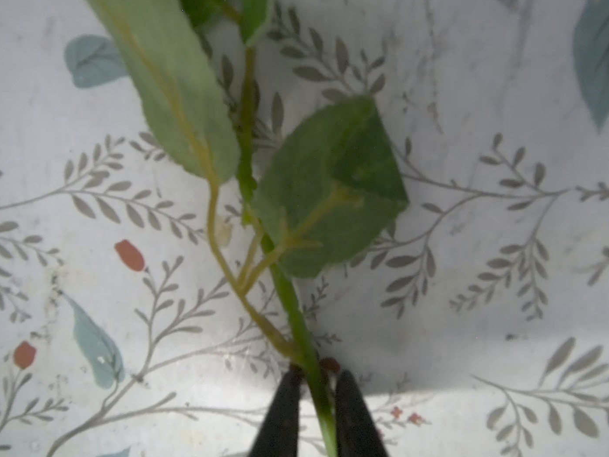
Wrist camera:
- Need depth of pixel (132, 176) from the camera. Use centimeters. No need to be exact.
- 8 cm
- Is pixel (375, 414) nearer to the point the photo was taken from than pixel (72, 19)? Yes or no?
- no
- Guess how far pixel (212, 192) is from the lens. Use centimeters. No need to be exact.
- 8 cm
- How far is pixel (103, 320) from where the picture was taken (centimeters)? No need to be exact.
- 10 cm
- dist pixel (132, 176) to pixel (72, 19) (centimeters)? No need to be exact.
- 4 cm
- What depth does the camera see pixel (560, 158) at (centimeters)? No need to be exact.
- 7 cm
